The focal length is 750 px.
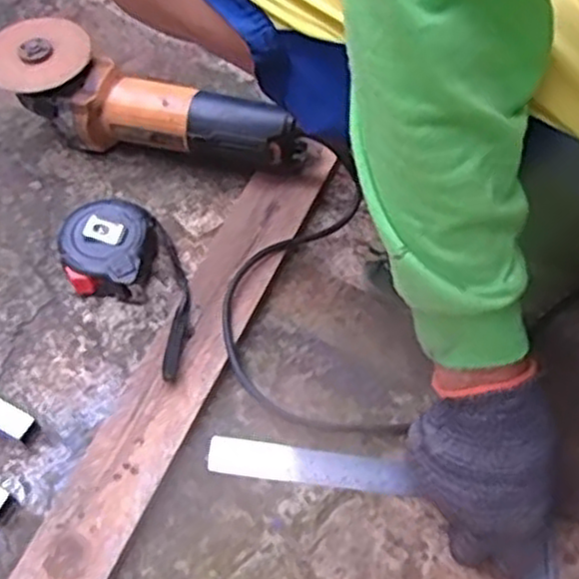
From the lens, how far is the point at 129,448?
55.1 cm

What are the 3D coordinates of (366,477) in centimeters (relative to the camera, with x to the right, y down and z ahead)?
(5.8, 14.1, 56.2)

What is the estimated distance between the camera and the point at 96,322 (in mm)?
626

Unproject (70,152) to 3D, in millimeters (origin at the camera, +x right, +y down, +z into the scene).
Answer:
(-210, -132, 724)

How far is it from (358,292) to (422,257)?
23.2 cm

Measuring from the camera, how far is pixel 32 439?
0.571m

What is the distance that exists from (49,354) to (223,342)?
0.142 metres

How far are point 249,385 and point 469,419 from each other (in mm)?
194

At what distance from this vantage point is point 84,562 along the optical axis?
50.8cm

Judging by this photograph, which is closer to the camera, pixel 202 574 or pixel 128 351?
pixel 202 574

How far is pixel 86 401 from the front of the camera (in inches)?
23.14

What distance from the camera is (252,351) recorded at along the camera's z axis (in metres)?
0.612

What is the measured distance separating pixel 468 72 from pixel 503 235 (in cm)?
10.2

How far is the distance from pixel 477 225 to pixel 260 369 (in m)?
0.260

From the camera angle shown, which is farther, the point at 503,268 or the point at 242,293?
the point at 242,293

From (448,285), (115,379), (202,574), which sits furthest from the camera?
(115,379)

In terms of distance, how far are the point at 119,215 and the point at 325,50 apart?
28.0 centimetres

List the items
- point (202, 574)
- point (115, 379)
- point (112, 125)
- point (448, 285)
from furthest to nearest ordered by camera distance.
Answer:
1. point (112, 125)
2. point (115, 379)
3. point (202, 574)
4. point (448, 285)

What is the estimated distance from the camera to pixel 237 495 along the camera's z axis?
1.812 feet

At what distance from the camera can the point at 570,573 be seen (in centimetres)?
52.7

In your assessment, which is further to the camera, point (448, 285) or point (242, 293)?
point (242, 293)

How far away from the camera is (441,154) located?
367 millimetres

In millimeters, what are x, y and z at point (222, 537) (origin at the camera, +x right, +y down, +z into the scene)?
(-48, 178, 536)
